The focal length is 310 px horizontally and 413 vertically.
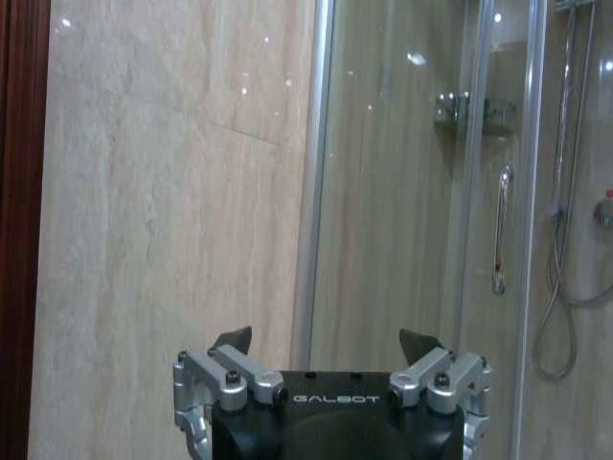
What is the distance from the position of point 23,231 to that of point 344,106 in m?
0.624

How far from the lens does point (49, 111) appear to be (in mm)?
454

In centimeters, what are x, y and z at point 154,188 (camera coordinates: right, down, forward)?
(-27.8, -6.1, 55.2)

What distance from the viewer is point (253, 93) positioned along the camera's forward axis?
0.665 metres

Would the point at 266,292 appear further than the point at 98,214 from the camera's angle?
Yes

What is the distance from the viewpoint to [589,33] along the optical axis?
42.13 inches

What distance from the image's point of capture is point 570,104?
43.70 inches

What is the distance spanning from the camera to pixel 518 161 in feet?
1.633

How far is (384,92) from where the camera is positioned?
67.7 centimetres

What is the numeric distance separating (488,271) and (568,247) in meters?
0.864

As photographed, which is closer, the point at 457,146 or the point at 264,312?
the point at 457,146

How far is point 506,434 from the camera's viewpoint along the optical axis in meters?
0.493

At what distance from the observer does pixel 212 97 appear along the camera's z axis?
0.608 meters

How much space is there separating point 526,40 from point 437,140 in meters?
0.172

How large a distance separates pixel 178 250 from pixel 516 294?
58.9 centimetres

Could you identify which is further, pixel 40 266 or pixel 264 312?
pixel 264 312

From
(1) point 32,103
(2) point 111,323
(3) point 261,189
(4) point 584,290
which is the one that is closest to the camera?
(1) point 32,103

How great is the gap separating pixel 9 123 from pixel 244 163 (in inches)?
14.29

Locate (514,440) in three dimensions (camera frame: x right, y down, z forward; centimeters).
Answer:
(32.0, 24.3, 48.5)

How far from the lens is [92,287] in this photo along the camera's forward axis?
50.1cm

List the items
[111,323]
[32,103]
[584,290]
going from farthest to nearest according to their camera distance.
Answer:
[584,290] → [111,323] → [32,103]

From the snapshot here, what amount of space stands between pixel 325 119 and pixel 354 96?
81 mm

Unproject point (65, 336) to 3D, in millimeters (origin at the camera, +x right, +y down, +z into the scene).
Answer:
(-384, 121, 483)
